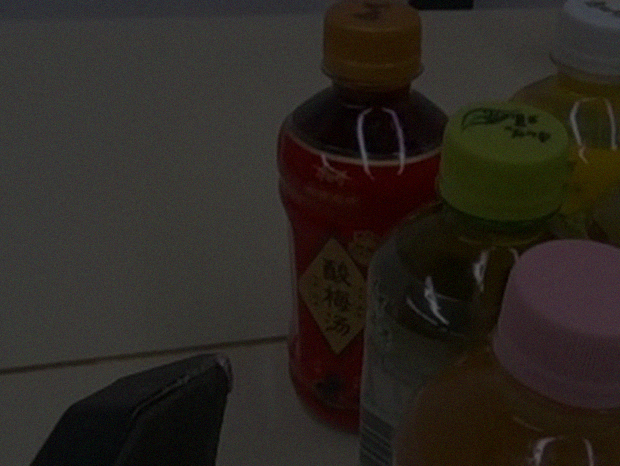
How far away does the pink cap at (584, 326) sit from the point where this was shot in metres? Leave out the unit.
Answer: 0.127
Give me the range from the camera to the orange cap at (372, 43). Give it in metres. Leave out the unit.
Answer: 0.236
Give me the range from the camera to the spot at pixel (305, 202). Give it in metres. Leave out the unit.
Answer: 0.254
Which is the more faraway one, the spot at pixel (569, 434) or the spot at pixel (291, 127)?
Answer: spot at pixel (291, 127)
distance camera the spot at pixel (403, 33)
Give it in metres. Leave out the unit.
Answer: 0.238
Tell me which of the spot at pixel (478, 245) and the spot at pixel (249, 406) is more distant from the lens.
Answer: spot at pixel (249, 406)
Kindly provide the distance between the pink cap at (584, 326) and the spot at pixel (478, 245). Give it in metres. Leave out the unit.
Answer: 0.066
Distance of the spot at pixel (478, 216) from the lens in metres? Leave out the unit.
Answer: 0.187
